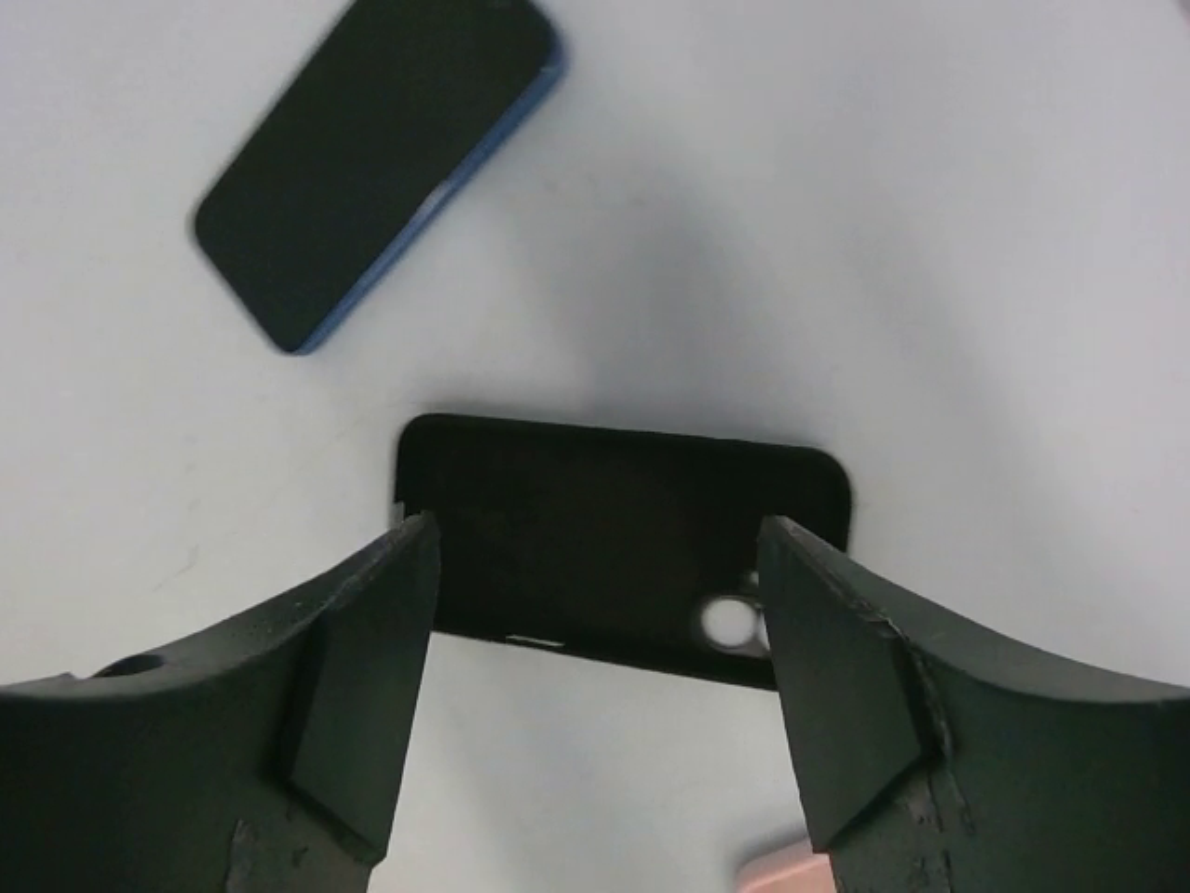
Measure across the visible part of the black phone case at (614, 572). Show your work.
Actual size ≈ 7.7 cm
Edge pixels: (606, 660), (628, 432)
Apparent size = √((628 − 606)² + (660 − 432)²) = 229 px
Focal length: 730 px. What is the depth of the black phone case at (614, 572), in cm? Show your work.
Depth = focal length × actual size / apparent size = 730 × 7.7 / 229 = 24.5 cm
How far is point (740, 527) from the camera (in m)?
0.226
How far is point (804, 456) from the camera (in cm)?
21.9
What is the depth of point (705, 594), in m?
0.232
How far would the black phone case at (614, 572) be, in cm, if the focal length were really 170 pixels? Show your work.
Depth = focal length × actual size / apparent size = 170 × 7.7 / 229 = 5.7 cm
